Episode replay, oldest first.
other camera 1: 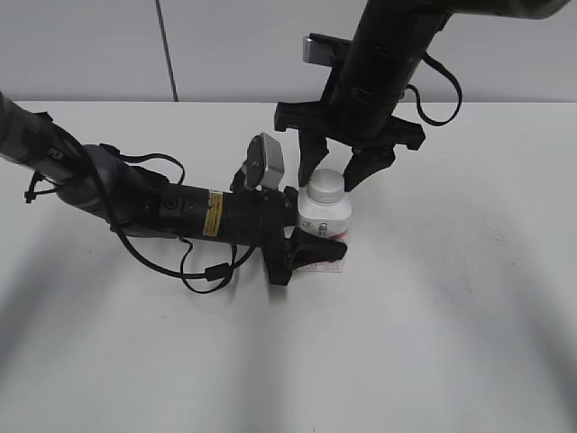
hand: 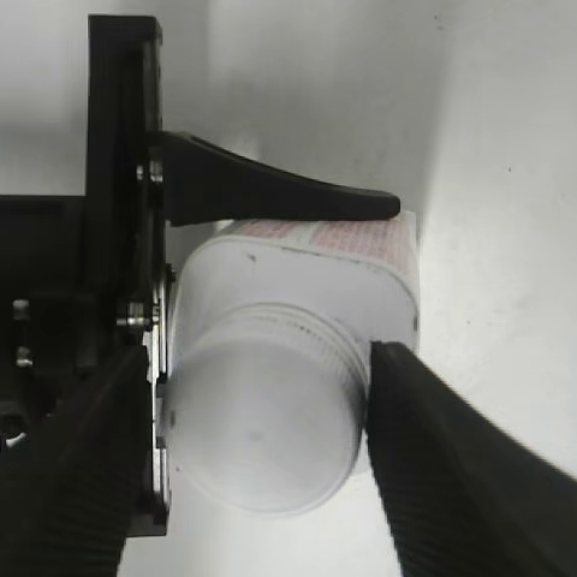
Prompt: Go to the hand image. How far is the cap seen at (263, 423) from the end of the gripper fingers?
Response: 0.4in

